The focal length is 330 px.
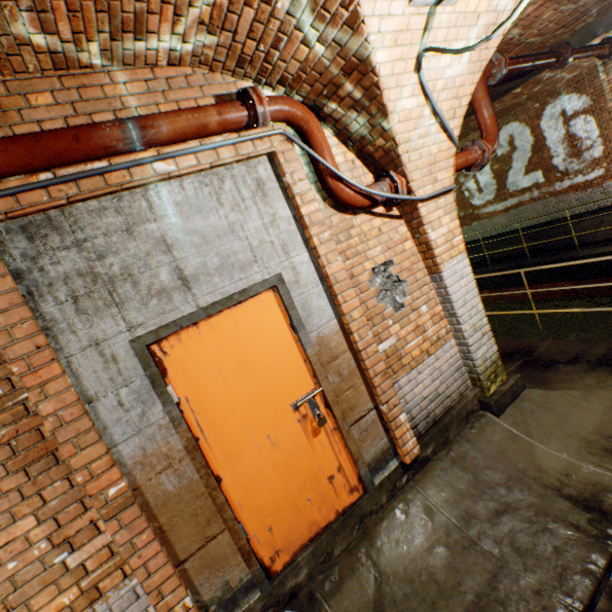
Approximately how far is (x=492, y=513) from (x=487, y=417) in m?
1.07

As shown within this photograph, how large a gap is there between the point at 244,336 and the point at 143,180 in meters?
1.35

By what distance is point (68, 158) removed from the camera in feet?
7.01

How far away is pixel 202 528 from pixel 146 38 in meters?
3.49

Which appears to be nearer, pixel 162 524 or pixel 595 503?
pixel 162 524

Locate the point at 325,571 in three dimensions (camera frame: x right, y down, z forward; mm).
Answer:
(167, 2232, 2824)

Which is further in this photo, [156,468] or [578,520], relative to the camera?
[578,520]

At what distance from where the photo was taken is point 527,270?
5.25 metres

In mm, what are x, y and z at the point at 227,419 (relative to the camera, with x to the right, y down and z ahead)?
(-608, 877, 2594)

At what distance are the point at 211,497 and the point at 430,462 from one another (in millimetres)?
2246

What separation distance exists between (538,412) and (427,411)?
1.29 m

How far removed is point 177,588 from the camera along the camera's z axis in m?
2.28

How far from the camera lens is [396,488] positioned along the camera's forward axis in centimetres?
326

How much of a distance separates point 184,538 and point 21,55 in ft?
11.0

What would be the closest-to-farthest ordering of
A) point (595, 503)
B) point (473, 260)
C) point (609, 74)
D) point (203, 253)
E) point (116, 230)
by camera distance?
point (116, 230) → point (203, 253) → point (595, 503) → point (609, 74) → point (473, 260)

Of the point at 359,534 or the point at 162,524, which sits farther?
the point at 359,534

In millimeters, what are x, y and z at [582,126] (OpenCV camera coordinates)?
(7885, -5142, 9173)

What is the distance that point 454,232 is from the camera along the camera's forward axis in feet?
12.0

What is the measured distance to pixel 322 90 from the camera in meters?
2.83

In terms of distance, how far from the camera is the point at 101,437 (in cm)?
216

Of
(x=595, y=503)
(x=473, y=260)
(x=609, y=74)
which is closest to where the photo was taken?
(x=595, y=503)

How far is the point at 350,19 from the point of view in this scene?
2.21 metres

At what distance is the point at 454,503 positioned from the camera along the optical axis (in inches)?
122
